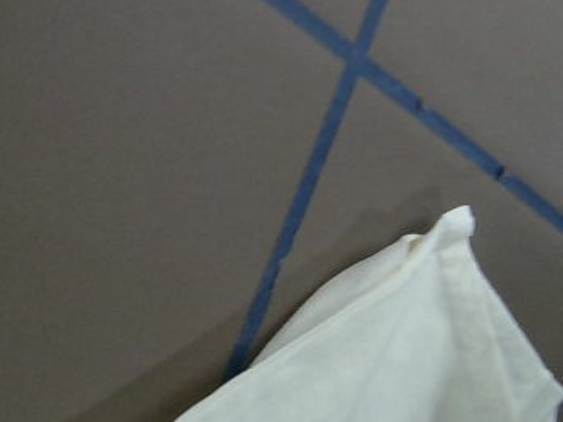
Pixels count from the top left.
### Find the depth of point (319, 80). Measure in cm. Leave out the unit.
34.5

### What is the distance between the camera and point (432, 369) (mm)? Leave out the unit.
412

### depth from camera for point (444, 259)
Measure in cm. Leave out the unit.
40.0

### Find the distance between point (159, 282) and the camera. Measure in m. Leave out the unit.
0.302

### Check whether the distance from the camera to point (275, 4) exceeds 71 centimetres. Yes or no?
No.

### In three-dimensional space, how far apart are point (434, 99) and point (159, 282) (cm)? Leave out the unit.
17.8

